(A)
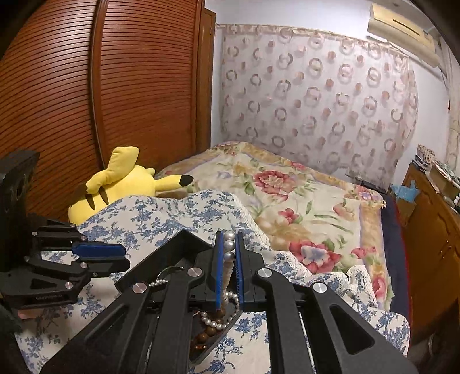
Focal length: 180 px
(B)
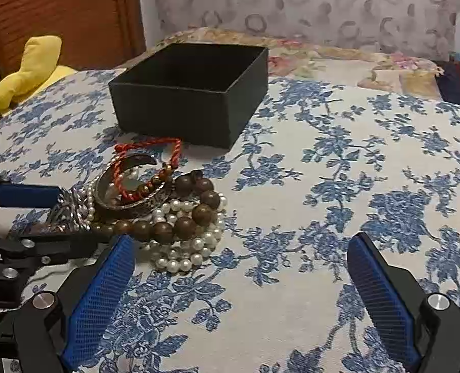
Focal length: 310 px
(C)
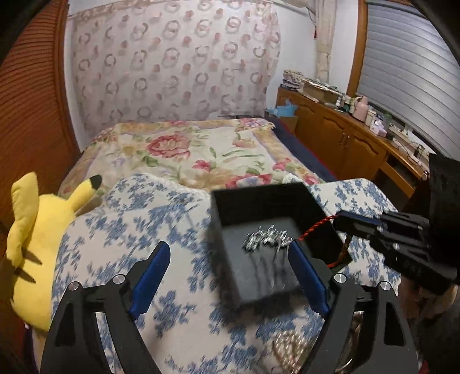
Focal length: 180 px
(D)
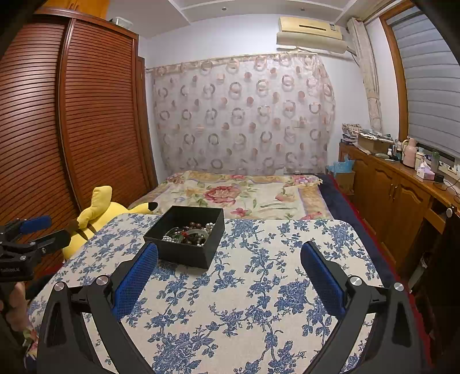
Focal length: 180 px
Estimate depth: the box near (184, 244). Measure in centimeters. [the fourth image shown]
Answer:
28.2 centimeters
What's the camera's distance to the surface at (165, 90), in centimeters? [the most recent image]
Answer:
195.7 centimeters
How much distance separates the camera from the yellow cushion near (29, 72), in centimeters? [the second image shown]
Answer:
60.0 centimeters
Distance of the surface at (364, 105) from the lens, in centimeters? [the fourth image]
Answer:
158.0 centimeters
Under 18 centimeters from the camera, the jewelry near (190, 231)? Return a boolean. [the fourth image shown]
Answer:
false
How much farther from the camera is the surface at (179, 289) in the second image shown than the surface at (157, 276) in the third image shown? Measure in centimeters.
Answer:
8.9 centimeters
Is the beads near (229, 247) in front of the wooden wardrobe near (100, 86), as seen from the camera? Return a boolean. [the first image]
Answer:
true
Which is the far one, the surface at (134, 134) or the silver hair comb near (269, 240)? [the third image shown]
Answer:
the surface at (134, 134)
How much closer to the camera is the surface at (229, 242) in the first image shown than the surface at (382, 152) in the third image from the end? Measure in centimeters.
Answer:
14.7 centimeters
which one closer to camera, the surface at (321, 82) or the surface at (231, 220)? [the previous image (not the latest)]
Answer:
the surface at (231, 220)
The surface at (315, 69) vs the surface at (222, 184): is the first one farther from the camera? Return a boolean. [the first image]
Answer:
true
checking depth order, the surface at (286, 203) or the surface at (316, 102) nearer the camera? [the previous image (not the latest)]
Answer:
the surface at (286, 203)
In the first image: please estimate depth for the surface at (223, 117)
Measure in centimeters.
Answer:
212.9 centimeters
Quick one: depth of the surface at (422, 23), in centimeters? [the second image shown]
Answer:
158.0 centimeters
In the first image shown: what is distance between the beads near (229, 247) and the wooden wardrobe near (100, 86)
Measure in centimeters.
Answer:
88.9 centimeters
